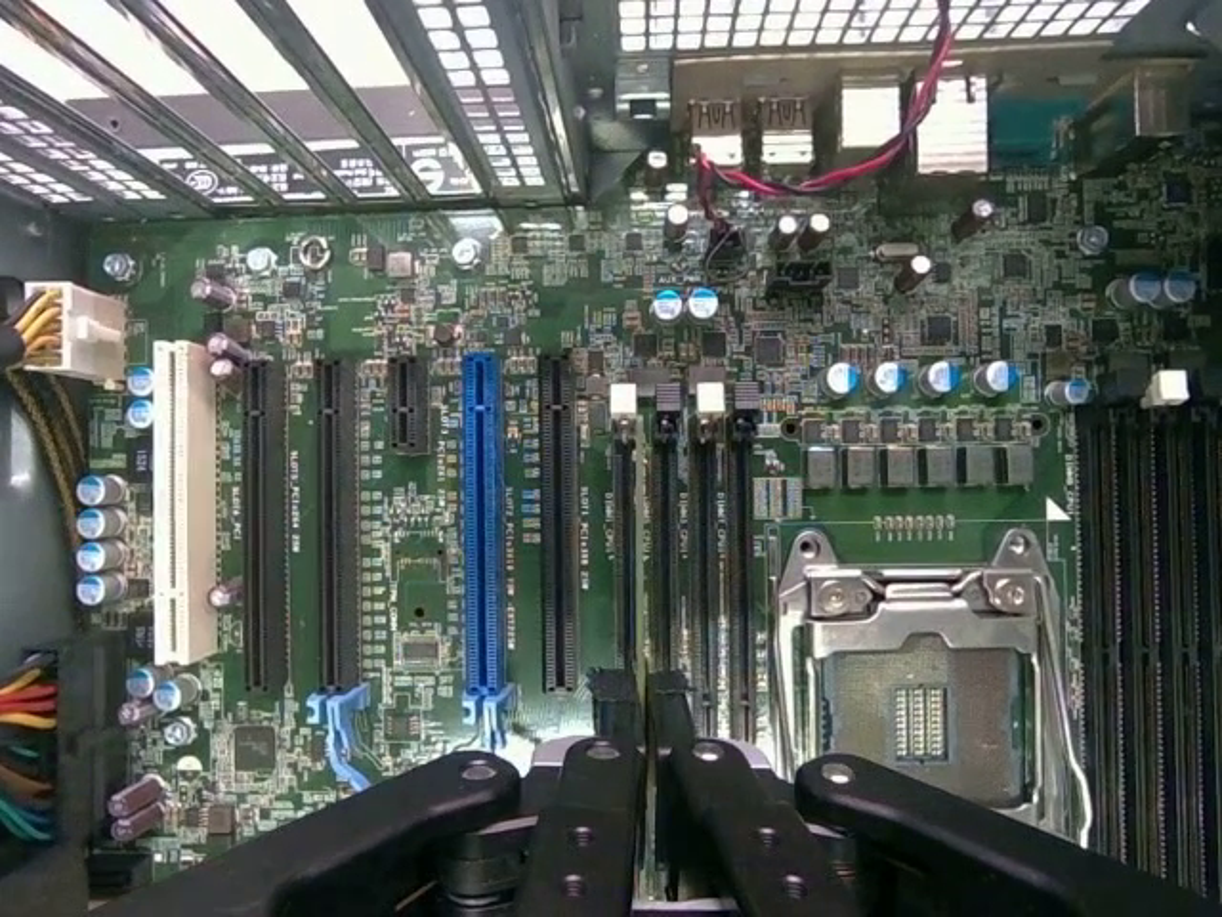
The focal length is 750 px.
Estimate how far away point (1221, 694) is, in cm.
19.7
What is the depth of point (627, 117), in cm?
18.8
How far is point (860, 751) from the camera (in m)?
0.200
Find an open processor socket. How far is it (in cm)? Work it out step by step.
Position in the image: (919, 696)
Opposite edges: (778, 685), (1066, 685)
Size in pixels = 1066 - 778 = 288 px
Real size ≈ 7.5 cm
Depth = focal length · real size / size in pixels = 750 · 7.5 / 288 = 19.5 cm
